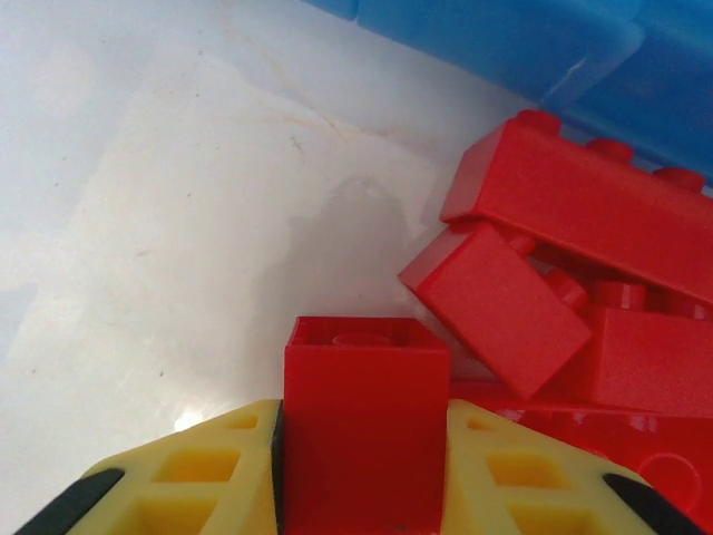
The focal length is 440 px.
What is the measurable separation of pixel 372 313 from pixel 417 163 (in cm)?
4.1

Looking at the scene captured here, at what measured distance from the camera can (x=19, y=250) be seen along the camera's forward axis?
0.366ft

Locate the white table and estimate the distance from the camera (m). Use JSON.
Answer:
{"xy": [145, 223], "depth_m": 0.112}

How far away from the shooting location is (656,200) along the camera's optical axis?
0.085m

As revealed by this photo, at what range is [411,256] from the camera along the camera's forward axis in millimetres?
114

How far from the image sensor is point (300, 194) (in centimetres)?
11.2

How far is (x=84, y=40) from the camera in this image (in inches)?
4.27

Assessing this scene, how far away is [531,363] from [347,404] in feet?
0.125

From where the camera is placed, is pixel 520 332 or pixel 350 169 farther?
pixel 350 169

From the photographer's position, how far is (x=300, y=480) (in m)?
0.075

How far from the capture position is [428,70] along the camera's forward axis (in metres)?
0.111

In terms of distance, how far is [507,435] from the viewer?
75mm

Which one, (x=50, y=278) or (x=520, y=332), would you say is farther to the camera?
(x=50, y=278)

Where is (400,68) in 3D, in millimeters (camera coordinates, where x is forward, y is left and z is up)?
(110, -12, 50)

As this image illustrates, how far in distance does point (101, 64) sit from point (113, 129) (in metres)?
0.016

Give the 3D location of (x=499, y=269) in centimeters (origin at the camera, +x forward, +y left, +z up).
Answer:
(8.5, -2.8, 0.0)

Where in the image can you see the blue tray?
[524, 45]

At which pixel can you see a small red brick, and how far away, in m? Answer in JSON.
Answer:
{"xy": [364, 369], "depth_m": 0.075}

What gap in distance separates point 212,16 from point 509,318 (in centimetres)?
10.1
